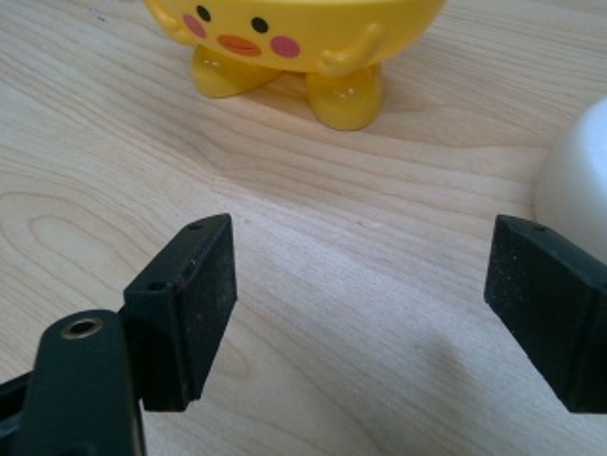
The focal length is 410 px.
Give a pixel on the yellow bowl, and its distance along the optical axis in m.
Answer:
(293, 37), 0.131 m

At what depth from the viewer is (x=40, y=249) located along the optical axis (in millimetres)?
152

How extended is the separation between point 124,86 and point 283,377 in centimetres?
15.7

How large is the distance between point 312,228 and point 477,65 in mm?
115

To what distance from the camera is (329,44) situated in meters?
0.132

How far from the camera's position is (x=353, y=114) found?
16.4 centimetres

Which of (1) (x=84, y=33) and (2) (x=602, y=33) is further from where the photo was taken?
(1) (x=84, y=33)

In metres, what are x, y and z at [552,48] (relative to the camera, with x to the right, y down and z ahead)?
(0.118, -0.085, 0.187)

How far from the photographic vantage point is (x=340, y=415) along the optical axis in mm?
112

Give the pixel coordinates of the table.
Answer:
(69, 171)

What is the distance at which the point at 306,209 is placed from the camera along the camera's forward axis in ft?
0.493

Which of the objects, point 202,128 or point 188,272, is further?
point 202,128

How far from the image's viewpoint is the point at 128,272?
0.143 m

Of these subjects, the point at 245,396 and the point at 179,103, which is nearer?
the point at 245,396

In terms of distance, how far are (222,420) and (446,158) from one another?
0.119 metres

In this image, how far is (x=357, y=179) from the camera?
15.5cm

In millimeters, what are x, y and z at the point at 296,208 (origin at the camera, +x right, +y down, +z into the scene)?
(-2, -7, 151)

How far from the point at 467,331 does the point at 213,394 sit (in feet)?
0.251

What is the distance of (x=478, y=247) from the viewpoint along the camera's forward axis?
135mm
